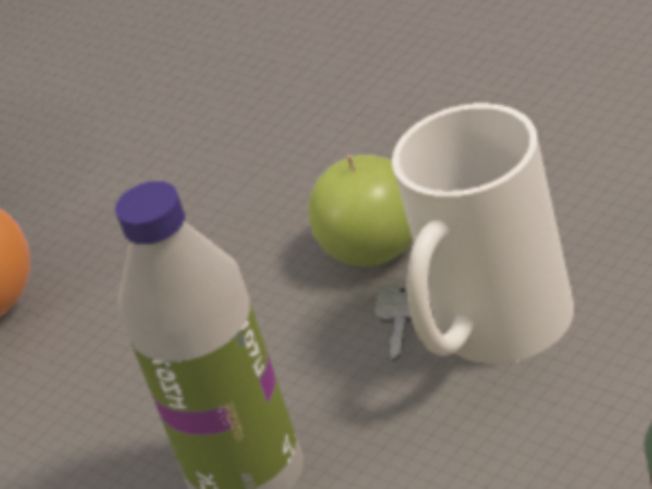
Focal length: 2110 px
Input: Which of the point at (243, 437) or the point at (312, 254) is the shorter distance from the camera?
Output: the point at (243, 437)
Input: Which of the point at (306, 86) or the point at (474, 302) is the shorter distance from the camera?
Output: the point at (474, 302)
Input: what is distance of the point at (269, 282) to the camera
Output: ~1.180 m
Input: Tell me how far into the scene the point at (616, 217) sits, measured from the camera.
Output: ~1.155 m
